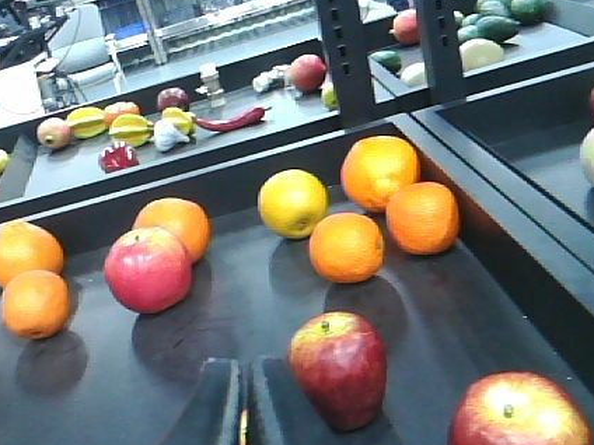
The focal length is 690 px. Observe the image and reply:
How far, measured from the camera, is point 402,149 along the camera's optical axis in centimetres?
84.2

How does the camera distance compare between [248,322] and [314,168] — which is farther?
[314,168]

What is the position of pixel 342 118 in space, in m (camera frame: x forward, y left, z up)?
(0.997, -0.063, 0.148)

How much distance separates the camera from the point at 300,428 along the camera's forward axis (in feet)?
0.301

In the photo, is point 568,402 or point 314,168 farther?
point 314,168

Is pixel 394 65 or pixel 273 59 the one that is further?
pixel 273 59

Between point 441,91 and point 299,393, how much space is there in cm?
93.5

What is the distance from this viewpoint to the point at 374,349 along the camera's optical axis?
49.7cm

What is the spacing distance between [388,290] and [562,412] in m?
0.312

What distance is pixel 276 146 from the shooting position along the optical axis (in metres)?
1.083

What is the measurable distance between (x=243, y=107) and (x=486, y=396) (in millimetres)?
1249

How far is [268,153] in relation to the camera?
98.9cm

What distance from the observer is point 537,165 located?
889 mm

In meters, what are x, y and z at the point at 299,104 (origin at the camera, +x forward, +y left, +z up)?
(1.459, -0.003, 0.247)

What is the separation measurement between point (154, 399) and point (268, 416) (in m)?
0.550

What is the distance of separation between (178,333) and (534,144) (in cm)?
54.2

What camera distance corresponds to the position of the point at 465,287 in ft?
2.190

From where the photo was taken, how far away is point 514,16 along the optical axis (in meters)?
1.589

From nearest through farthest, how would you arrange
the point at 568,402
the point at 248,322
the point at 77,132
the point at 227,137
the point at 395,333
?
the point at 568,402 < the point at 395,333 < the point at 248,322 < the point at 227,137 < the point at 77,132

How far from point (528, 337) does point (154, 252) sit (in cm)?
37.7

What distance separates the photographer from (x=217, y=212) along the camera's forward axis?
0.998m

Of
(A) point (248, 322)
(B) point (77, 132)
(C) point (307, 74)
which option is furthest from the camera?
(B) point (77, 132)

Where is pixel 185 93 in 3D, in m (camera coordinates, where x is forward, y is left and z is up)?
(1.612, 0.261, 0.303)
